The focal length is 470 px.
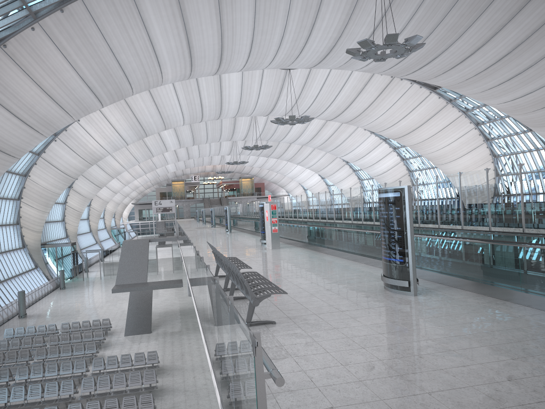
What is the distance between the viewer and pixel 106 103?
3095 cm

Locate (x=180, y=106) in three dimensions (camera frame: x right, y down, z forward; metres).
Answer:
(-8.81, -9.36, 45.01)

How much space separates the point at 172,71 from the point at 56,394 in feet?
67.4

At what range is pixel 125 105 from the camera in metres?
42.1

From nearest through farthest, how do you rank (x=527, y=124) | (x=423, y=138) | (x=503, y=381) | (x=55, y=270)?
(x=503, y=381) < (x=527, y=124) < (x=55, y=270) < (x=423, y=138)

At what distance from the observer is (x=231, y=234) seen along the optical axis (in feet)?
103

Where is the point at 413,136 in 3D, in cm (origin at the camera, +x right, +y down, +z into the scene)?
(1587, -765, 5322)

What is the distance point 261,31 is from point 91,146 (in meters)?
23.3

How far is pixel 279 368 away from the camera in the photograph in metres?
4.82

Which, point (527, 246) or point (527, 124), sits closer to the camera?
point (527, 246)

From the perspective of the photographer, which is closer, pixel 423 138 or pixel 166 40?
pixel 166 40

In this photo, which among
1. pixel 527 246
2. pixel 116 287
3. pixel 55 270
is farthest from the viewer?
pixel 55 270

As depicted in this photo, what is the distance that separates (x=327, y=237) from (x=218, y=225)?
36.3 meters

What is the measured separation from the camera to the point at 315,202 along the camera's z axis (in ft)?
71.7

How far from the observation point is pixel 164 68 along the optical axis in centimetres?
2952

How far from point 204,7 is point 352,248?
17885 mm

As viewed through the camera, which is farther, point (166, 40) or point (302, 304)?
point (166, 40)

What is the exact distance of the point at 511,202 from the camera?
932cm

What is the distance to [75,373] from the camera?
62.2ft

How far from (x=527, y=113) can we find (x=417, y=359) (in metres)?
38.9

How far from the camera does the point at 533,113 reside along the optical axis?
37.3m

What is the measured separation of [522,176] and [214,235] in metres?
24.0

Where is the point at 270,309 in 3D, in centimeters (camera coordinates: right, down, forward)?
(-4, 169, 761)
